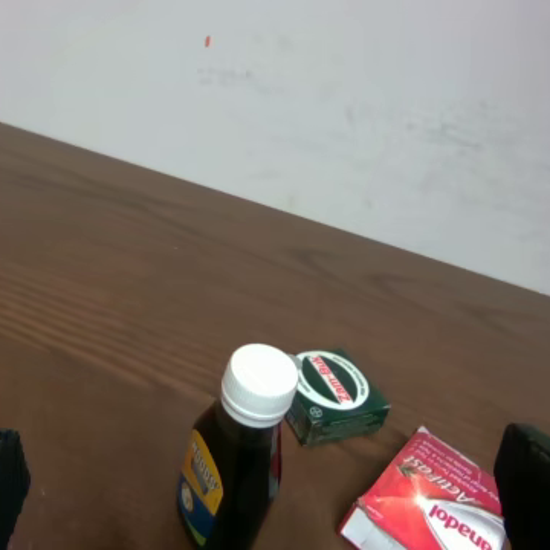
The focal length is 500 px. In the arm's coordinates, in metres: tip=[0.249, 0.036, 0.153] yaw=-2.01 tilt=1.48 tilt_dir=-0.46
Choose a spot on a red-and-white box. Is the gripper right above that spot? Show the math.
Red-and-white box: pixel (427, 509)
Where the gripper would land: below the picture
Offset right in the picture ≈ 0.130 m
Offset up in the picture ≈ 0.092 m
Picture right, in the arm's axes = (cos(yaw), sin(yaw)) = (cos(-2.01), sin(-2.01)) = (-0.425, -0.905)
Picture up, in the arm's axes = (-sin(yaw), cos(yaw)) = (0.905, -0.425)
Move = offset right × picture right + offset up × picture up = 0.130 × (-0.425, -0.905) + 0.092 × (0.905, -0.425) = (0.028, -0.157) m
Goal = tip + move = (0.249, 0.036) + (0.028, -0.157) = (0.277, -0.121) m
Distance to move = √(0.028² + (-0.157)²) = 0.159 m
Lined up (within 0.02 m)? 0.159 ≥ 0.02, so no
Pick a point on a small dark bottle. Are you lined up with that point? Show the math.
Small dark bottle: pixel (231, 466)
Where the gripper would land: below the picture
Offset right in the picture ≈ 0.019 m
Offset up in the picture ≈ 0.072 m
Picture right, in the arm's axes = (cos(yaw), sin(yaw)) = (cos(-2.01), sin(-2.01)) = (-0.425, -0.905)
Picture up, in the arm's axes = (-sin(yaw), cos(yaw)) = (0.905, -0.425)
Move = offset right × picture right + offset up × picture up = 0.019 × (-0.425, -0.905) + 0.072 × (0.905, -0.425) = (0.057, -0.048) m
Goal = tip + move = (0.249, 0.036) + (0.057, -0.048) = (0.306, -0.012) m
Distance to move = √(0.057² + (-0.048)²) = 0.075 m
Lined up (within 0.02 m)? 0.075 ≥ 0.02, so no
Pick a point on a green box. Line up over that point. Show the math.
Green box: pixel (339, 410)
Where the gripper would land: below the picture
Offset right in the picture ≈ 0.097 m
Offset up in the picture ≈ 0.160 m
Picture right, in the arm's axes = (cos(yaw), sin(yaw)) = (cos(-2.01), sin(-2.01)) = (-0.425, -0.905)
Picture up, in the arm's axes = (-sin(yaw), cos(yaw)) = (0.905, -0.425)
Move = offset right × picture right + offset up × picture up = 0.097 × (-0.425, -0.905) + 0.160 × (0.905, -0.425) = (0.104, -0.156) m
Goal = tip + move = (0.249, 0.036) + (0.104, -0.156) = (0.353, -0.120) m
Distance to move = √(0.104² + (-0.156)²) = 0.187 m
Lined up already (within 0.02 m)? 0.187 ≥ 0.02, so no
